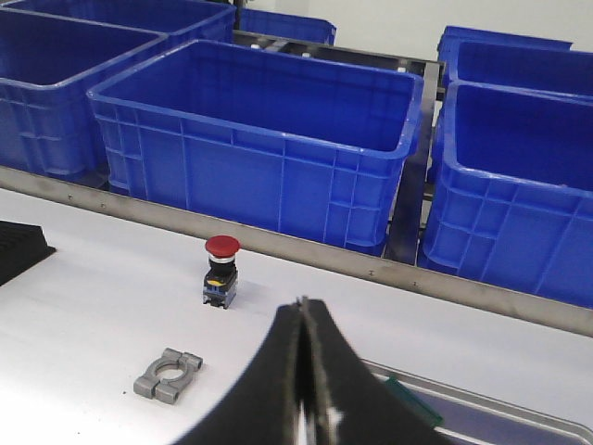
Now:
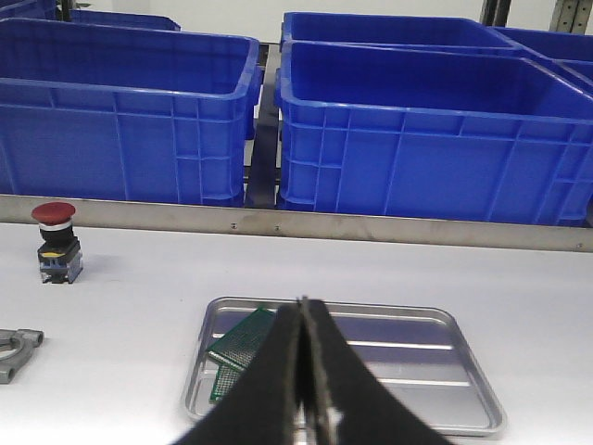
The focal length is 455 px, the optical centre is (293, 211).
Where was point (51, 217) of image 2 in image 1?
[219, 251]
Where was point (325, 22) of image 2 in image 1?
[495, 53]
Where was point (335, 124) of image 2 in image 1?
[498, 196]
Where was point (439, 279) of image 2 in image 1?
[589, 383]
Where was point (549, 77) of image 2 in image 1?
out of view
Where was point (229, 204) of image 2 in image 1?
[370, 252]
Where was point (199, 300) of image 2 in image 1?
hidden
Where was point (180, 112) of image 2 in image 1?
[341, 163]
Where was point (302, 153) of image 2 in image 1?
[455, 217]
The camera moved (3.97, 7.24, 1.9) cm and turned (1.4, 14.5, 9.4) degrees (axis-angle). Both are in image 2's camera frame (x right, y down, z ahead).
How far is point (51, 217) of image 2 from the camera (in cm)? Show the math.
Same point in image 1: (219, 251)
Lens distortion: small
Without the rotation = (219, 251) rotated by (-1.4, -14.5, -9.4) degrees = (102, 288)
Disparity in y = 288 - 217 = 71 px
Pixels from centre = 288 - 211 = 77 px
Depth = (focal length * move down - pixels from centre * move ahead) / disparity = (455 * 7.24 - 77 * 1.9) / 71 = (3294.2 - 146.3) / 71 = 3147.9 / 71 = 44.3 cm
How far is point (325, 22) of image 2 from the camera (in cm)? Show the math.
Same point in image 1: (495, 53)
Lens distortion: small
Without the rotation = (495, 53) rotated by (-1.4, -14.5, -9.4) degrees = (343, 56)
Disparity in y = 56 - 22 = 34 px
Pixels from centre = 56 - 211 = -155 px
Depth = (focal length * move down - pixels from centre * move ahead) / disparity = (455 * 7.24 - (-155) * 1.9) / 34 = (3294.2 - (-294.5)) / 34 = 3588.7 / 34 = 105.5 cm
